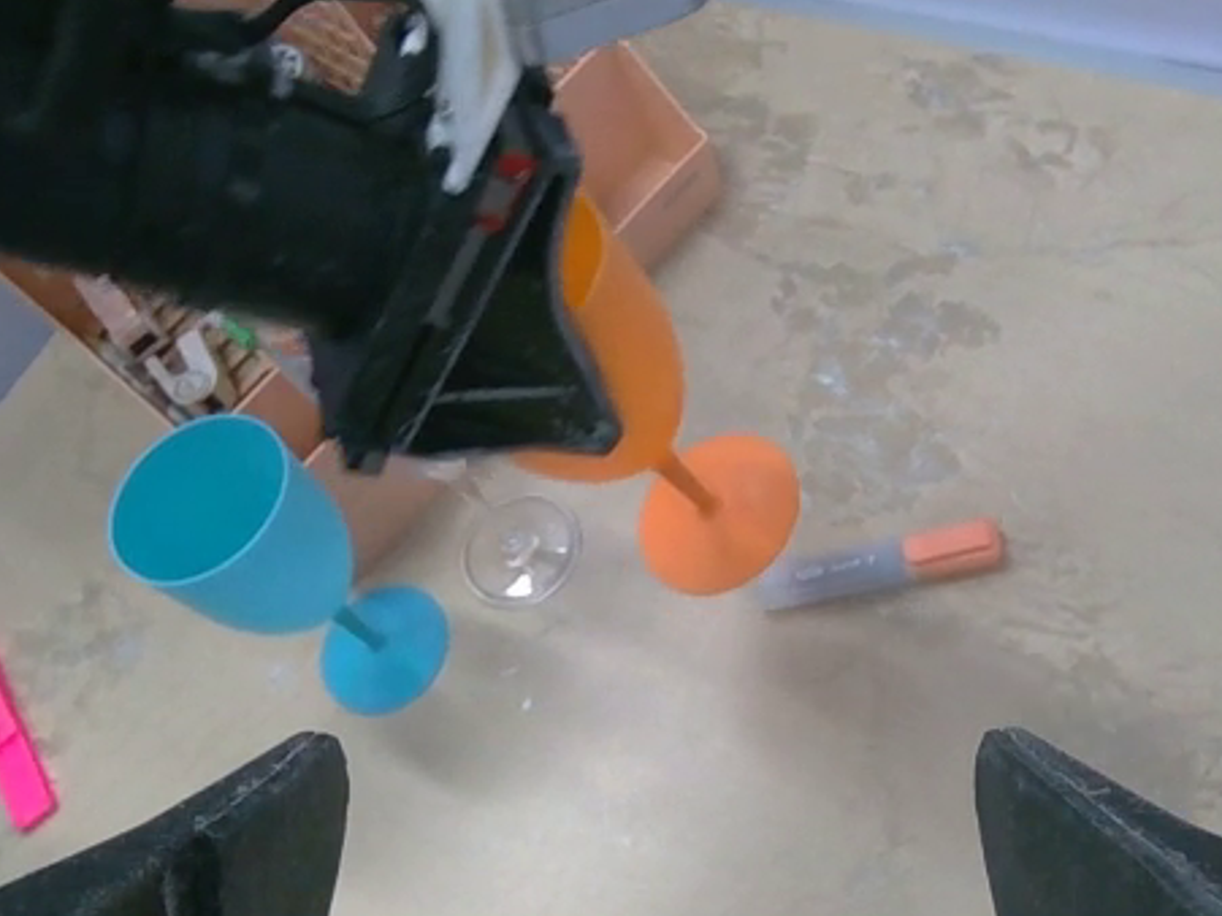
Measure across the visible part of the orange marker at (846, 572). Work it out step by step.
Real size ~ 11.9 cm
Endpoints: (757, 590), (1004, 541)
Size in the image = sqrt((1004 - 757)**2 + (590 - 541)**2) = 252 px
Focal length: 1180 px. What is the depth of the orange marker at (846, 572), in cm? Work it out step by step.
Depth = focal length * real size / size in the image = 1180 * 11.9 / 252 = 55.7 cm
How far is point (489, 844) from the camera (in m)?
0.574
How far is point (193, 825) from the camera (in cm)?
10.7
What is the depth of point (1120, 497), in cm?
55.8
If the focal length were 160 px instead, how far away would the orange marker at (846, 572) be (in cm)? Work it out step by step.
Depth = focal length * real size / size in the image = 160 * 11.9 / 252 = 7.6 cm
